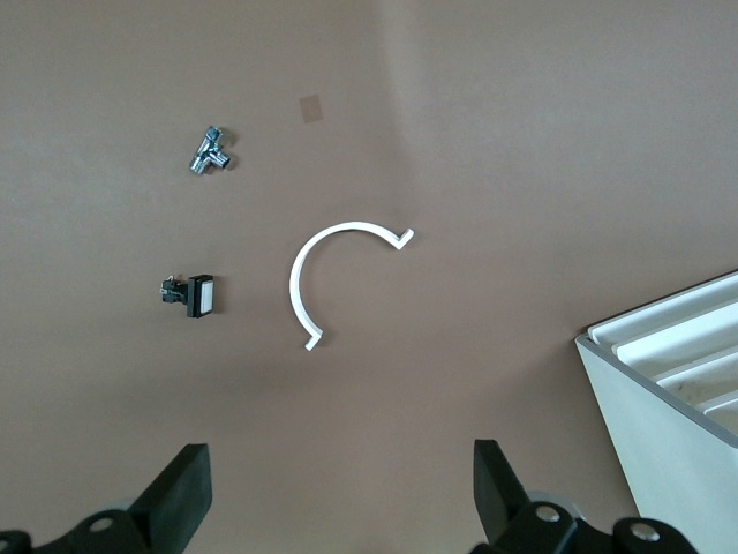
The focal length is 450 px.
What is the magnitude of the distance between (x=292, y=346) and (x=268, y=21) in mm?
398

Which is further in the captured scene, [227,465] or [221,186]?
[227,465]

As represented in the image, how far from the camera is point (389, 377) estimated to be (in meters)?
0.596

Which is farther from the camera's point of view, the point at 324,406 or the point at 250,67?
the point at 324,406

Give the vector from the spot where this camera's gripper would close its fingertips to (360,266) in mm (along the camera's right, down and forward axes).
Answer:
(-5, -83, 406)

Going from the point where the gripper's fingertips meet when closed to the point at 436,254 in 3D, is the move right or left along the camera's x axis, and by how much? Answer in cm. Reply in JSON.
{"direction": "right", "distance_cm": 9.1}

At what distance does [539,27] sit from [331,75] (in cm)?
24.9

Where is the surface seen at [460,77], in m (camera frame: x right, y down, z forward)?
(0.105, -0.243, 0.529)

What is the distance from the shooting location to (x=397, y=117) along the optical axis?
53.8 centimetres

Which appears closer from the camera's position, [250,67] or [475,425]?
[250,67]

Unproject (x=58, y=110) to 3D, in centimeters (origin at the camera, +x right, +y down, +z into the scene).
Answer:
(-38.4, -21.0, 54.1)

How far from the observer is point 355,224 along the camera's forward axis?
1.828ft

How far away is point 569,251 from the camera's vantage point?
1.847 ft

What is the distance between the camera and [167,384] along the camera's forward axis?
0.602 m

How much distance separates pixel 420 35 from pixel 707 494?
1.780 feet

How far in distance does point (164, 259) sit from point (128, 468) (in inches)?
12.03

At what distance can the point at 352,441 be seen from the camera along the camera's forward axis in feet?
2.009

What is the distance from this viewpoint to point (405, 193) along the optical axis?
0.553m

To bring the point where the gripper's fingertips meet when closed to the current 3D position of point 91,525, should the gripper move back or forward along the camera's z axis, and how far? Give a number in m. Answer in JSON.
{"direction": "back", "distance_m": 0.063}

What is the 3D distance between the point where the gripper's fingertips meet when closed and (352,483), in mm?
509

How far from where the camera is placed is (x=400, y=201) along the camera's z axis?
0.555 meters

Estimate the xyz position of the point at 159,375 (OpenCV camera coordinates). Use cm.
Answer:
(-28.7, 12.6, 59.9)

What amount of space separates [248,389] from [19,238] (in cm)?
35.2

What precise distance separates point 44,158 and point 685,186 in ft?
2.611

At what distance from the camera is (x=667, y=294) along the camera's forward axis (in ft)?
1.877
